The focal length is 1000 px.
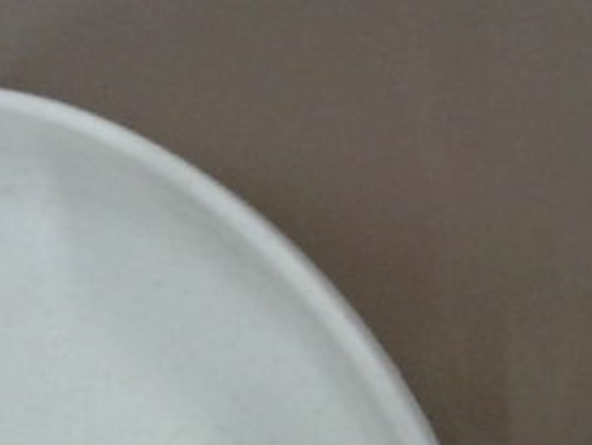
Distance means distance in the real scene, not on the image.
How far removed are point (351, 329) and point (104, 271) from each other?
0.172 feet

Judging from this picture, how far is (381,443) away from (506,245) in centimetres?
4.3

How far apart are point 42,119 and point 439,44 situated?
0.235ft

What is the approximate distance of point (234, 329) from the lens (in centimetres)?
19.0

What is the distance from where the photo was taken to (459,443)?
18.4cm

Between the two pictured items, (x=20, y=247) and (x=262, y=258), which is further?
(x=20, y=247)

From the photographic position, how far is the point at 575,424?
174mm

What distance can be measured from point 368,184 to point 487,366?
0.039 metres

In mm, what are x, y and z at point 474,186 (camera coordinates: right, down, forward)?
(31, -6, 173)

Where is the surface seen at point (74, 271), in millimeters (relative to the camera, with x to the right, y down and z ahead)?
(-43, 9, 202)

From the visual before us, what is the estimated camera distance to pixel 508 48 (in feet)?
0.544

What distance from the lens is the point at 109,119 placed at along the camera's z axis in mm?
202

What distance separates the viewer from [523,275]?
0.173m

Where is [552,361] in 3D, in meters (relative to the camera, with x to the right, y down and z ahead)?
(0.045, 0.025, 0.174)

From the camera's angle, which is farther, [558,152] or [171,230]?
[171,230]

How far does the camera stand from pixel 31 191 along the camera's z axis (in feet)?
0.653

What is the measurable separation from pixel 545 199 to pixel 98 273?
0.287 ft

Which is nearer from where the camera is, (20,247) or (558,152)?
(558,152)

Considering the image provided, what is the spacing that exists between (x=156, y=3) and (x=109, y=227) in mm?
43

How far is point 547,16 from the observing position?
162 mm

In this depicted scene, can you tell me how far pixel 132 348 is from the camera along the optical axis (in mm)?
201
